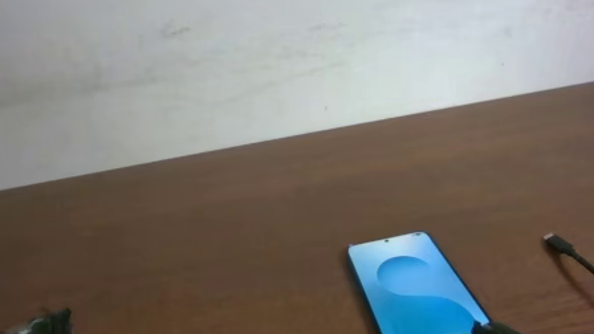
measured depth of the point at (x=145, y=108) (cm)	58.7
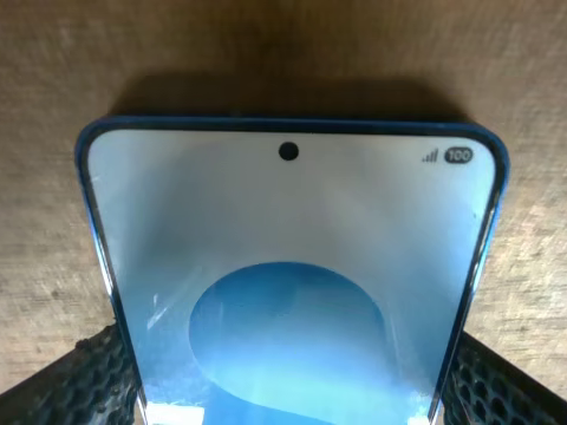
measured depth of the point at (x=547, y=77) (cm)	6.7
